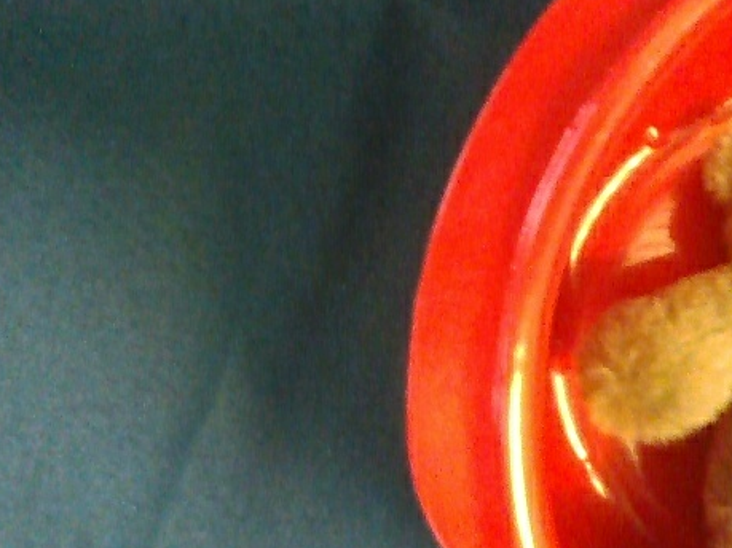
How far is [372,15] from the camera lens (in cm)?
23.6

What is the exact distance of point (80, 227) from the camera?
0.788 feet

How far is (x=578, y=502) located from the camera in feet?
0.755

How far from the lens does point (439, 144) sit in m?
0.236

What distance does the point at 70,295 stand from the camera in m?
0.241

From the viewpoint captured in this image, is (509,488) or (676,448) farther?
(676,448)

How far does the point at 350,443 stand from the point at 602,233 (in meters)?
0.079

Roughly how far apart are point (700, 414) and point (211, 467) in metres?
0.119

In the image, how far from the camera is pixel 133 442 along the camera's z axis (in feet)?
0.793

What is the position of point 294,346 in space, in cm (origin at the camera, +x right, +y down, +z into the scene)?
(-1.8, 1.8, 23.9)

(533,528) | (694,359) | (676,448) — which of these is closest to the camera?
(533,528)

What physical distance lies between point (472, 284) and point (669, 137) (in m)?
0.102

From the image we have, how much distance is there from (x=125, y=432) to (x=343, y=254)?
7.0 cm

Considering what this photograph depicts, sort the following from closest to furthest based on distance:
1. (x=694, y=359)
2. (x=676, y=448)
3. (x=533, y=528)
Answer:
(x=533, y=528), (x=694, y=359), (x=676, y=448)

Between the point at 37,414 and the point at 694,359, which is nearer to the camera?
the point at 694,359

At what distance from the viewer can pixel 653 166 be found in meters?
0.224

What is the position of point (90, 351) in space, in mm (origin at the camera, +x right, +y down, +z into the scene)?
(-68, 19, 241)

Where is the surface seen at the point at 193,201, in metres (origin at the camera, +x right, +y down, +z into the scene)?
(-0.043, -0.018, 0.239)

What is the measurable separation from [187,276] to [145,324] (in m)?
0.016

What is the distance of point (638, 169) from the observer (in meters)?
0.225

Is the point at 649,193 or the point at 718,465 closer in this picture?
the point at 718,465

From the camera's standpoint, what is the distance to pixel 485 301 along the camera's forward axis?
0.142 meters

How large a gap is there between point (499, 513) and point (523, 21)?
0.135 meters
